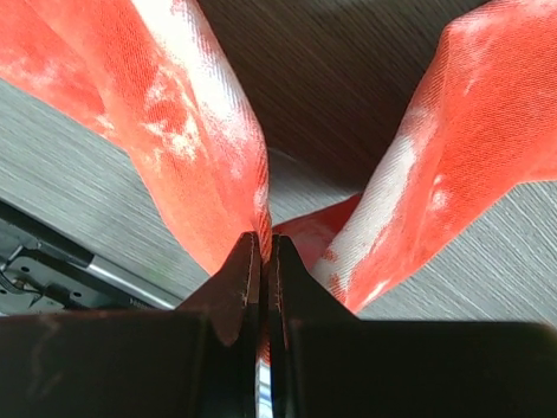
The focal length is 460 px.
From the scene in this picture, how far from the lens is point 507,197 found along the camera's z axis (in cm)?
26.2

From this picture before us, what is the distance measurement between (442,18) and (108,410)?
0.20m

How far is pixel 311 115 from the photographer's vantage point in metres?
0.23

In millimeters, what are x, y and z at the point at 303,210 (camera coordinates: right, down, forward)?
(15, 0, 279)

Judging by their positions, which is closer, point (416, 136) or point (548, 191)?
point (416, 136)

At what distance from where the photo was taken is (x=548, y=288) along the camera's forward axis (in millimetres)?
322

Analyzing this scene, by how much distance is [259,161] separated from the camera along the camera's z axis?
142mm

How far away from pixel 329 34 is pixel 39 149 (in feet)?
0.56

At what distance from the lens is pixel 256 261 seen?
0.12 m

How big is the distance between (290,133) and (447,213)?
3.40 inches

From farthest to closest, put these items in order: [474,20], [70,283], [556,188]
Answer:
[70,283]
[556,188]
[474,20]

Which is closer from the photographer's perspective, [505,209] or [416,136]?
[416,136]

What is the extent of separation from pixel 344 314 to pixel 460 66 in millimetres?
141

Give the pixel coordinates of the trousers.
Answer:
(156, 82)

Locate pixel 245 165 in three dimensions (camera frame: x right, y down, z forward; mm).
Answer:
(-11, -14, 146)

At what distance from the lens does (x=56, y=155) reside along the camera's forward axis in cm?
25.7

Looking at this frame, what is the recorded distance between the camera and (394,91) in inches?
8.57

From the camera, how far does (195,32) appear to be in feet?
0.44
